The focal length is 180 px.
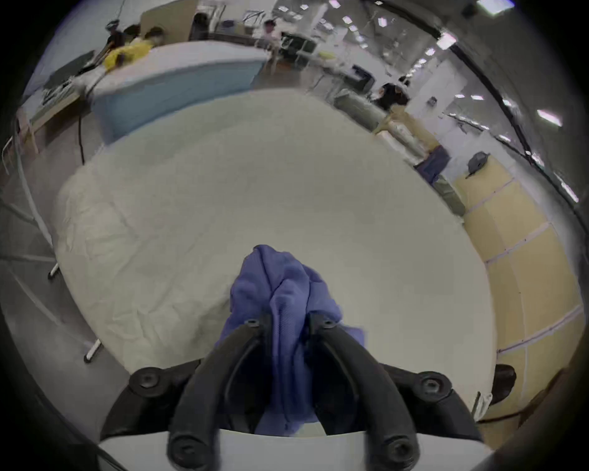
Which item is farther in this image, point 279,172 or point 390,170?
point 390,170

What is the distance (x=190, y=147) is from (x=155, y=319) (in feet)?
1.024

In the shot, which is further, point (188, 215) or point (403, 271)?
point (403, 271)

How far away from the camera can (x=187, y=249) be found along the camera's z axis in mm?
207

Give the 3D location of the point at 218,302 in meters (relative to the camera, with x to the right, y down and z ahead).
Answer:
(-0.092, 0.082, 0.194)

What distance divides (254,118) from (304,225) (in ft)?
1.179

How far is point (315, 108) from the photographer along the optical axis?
0.657 meters

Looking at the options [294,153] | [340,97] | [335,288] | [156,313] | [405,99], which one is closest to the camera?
[156,313]

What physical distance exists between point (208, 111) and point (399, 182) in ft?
2.288

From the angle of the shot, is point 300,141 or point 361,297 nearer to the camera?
point 361,297

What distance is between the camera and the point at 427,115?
3870 millimetres

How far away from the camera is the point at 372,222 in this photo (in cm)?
38.6

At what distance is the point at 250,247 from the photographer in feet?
0.808

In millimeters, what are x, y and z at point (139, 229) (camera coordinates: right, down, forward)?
(-217, -8, 185)

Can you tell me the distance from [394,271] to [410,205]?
13.09 inches

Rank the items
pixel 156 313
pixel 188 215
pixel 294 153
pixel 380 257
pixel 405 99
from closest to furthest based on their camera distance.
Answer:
pixel 156 313
pixel 188 215
pixel 380 257
pixel 294 153
pixel 405 99

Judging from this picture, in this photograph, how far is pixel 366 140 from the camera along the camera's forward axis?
2.254 ft

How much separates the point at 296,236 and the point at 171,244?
188 mm

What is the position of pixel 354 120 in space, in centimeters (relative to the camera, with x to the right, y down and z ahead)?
(66.5, -128.8, 163.8)

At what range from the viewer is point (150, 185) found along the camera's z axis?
22.1 centimetres

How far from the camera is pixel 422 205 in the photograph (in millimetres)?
600

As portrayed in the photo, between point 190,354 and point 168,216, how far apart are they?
0.187 metres

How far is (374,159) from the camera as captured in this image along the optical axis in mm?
590
